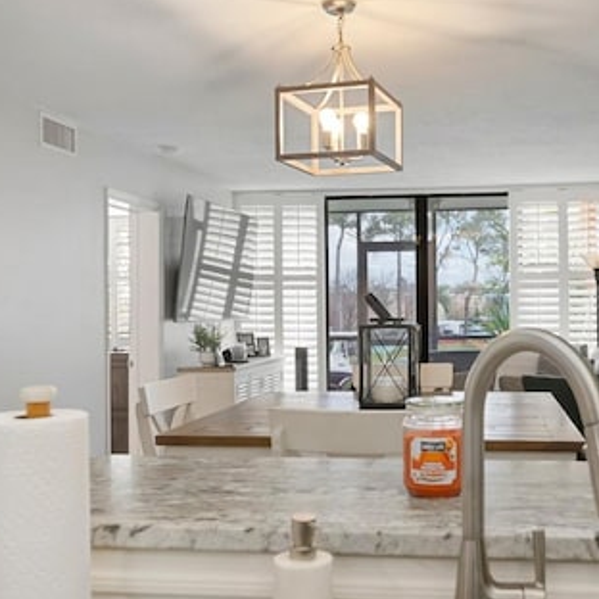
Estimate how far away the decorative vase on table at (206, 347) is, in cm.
589.8
